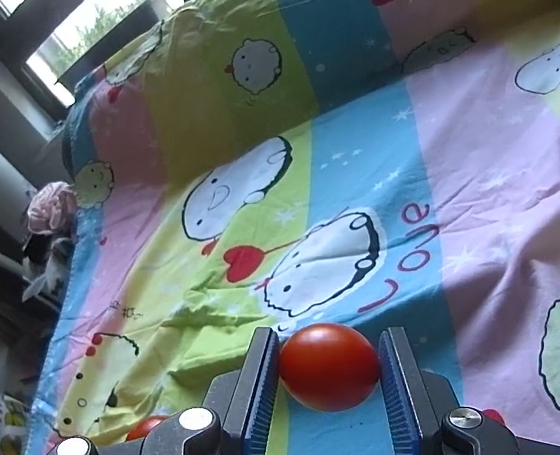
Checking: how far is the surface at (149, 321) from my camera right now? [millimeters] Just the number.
428

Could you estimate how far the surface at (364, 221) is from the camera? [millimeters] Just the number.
319

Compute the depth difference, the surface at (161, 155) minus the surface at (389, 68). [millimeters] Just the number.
124

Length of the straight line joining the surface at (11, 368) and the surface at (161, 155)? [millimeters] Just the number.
1659

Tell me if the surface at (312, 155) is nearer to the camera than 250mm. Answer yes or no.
No.

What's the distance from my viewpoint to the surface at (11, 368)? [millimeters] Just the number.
1596

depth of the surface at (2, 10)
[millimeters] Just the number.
1023

